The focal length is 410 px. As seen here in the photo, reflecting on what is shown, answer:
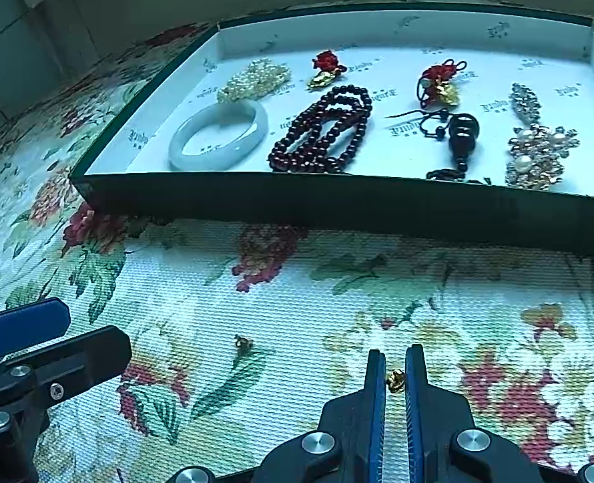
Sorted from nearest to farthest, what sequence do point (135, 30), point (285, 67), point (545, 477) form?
point (545, 477) < point (285, 67) < point (135, 30)

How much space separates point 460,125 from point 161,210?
6.78 inches

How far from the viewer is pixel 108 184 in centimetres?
22.1

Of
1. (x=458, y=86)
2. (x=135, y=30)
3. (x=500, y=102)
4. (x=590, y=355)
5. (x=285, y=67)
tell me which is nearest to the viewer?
(x=590, y=355)

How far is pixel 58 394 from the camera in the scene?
0.108m

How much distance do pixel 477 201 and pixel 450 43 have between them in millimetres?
207

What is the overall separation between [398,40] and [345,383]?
0.277 m

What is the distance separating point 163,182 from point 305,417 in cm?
13.3

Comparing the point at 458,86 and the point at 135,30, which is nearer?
the point at 458,86

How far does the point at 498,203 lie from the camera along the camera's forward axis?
141mm

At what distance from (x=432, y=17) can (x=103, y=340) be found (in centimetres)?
30.9

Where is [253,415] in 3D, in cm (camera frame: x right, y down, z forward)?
(-1.9, 6.5, 14.7)

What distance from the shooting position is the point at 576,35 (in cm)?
23.2

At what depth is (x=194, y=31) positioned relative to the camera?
53.6cm

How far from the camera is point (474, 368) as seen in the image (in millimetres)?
133

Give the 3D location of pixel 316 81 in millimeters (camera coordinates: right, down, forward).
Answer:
(10, -114, 277)

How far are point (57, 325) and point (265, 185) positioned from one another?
0.399 feet

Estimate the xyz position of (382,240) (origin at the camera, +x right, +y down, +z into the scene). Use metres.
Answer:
(0.038, 0.000, 0.182)

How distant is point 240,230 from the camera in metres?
0.210

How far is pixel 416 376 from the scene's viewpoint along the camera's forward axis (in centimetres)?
9.7

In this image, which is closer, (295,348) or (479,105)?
(295,348)

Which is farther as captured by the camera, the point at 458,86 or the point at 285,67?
the point at 285,67

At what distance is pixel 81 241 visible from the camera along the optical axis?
9.82 inches
